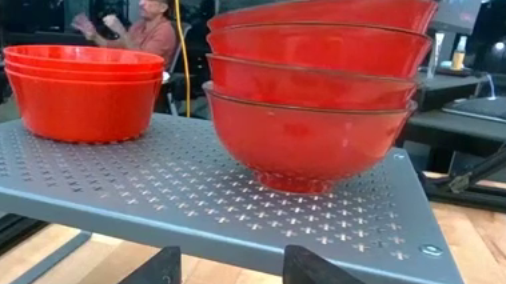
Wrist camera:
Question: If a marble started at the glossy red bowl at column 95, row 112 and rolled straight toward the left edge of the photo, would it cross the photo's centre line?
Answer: no

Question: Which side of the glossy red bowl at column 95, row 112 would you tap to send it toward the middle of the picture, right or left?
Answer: left

